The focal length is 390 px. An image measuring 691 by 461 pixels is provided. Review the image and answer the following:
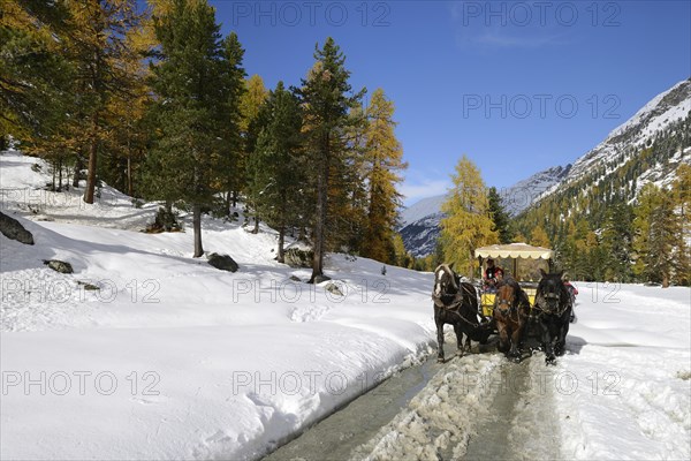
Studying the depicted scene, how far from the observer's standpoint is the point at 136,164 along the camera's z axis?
35719mm

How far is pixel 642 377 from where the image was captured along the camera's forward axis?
7930 millimetres

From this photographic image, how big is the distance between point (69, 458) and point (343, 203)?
62.0 feet

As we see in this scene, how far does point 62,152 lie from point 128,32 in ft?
26.5

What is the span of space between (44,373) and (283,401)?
12.2 ft

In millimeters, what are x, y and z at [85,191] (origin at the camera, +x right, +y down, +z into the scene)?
(-15931, -2367, 23641)

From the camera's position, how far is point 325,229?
67.9 ft

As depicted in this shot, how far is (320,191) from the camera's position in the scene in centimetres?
2011

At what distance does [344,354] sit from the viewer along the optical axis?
9.11 metres

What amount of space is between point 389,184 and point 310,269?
1000cm

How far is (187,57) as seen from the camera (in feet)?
58.8

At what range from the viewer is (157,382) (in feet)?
20.0

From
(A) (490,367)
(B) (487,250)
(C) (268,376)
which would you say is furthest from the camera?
(B) (487,250)

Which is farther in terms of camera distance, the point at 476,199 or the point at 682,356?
the point at 476,199

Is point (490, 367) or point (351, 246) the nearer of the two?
point (490, 367)

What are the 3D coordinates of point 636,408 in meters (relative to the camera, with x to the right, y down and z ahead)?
(4.91, 3.01, 6.51)

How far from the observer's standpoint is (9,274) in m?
11.3

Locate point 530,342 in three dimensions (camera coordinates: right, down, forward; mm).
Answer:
(5711, 3469, 11906)

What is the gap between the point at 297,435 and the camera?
590 centimetres

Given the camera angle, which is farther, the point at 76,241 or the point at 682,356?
the point at 76,241

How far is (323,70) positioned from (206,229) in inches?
530

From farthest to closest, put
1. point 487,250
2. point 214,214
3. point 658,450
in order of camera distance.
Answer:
point 214,214 → point 487,250 → point 658,450

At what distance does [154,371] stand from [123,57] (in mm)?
22066
